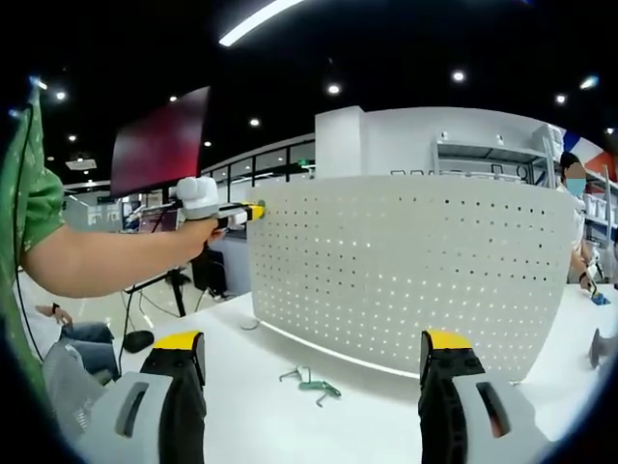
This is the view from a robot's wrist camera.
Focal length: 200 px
[request] What's the depth to the plate seen at (415,271), in m? Answer in a sentence.
[reply] The distance between the camera and the plate seen at (415,271) comes out to 0.292 meters.
[request] Identify whichever of the point at (162,350) and the point at (237,176) lies farther from the camera. Answer in a sentence.
[reply] Depth comparison of the point at (162,350) and the point at (237,176): the farther is the point at (237,176).
[request] Is the point at (397,366) or is the point at (288,170) the farther one from the camera? Answer in a sentence.
[reply] Seen from the camera, of the point at (397,366) and the point at (288,170) the further one is the point at (288,170).
[request] How far from the camera would you say the point at (193,218) is, in m? Answer in a sentence.
[reply] The camera is separated from the point at (193,218) by 0.313 meters.
[request] Next, the distance between the point at (162,350) and the plate seen at (415,271). Answer in m. Answer in a sentence.
[reply] The distance of the point at (162,350) from the plate seen at (415,271) is about 0.326 meters.
[request] I want to know how far the point at (463,126) is from the camera. Answer in m. Answer in a sentence.
[reply] Seen from the camera, the point at (463,126) lies at a depth of 1.805 meters.
[request] Please give distance of the point at (397,366) from the point at (463,126). Answer in m. Answer in a sentence.
[reply] The segment joining the point at (397,366) and the point at (463,126) has a length of 2.916 meters.
[request] how far away is the point at (378,217) from the camera in this shot
Answer in m. Answer in a sentence.
[reply] Measured from the camera, the point at (378,217) is 0.319 meters away.
